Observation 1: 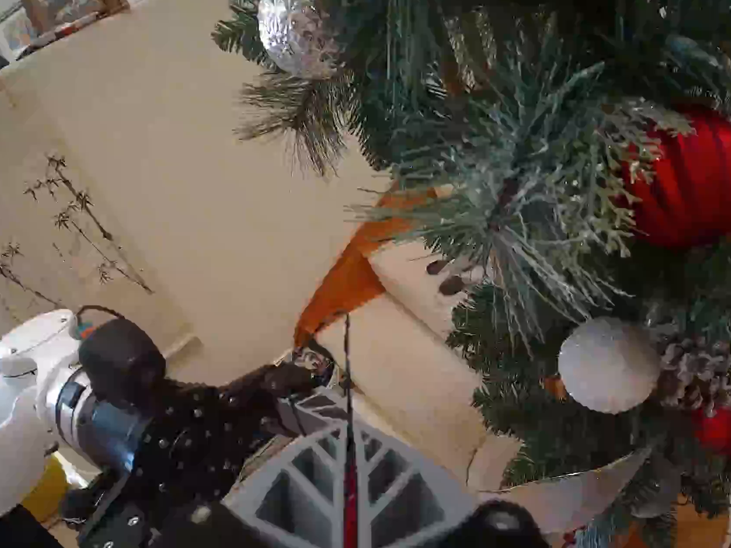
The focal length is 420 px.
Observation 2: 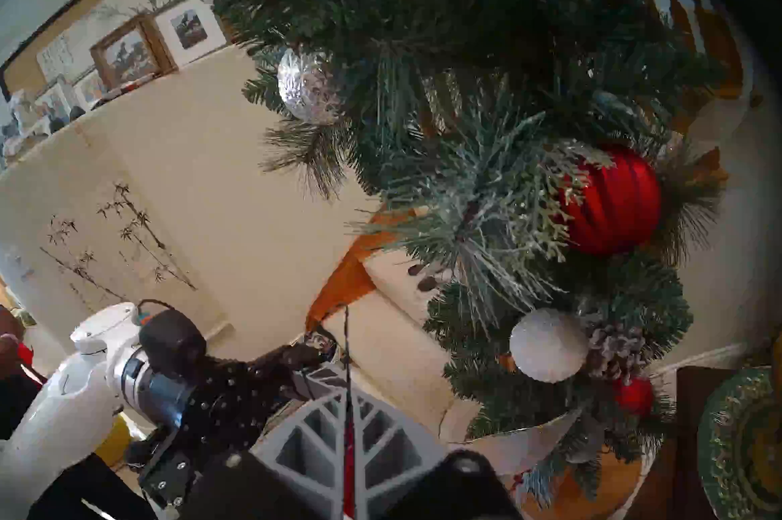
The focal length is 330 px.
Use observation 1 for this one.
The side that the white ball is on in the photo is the right.
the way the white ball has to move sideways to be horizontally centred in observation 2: left.
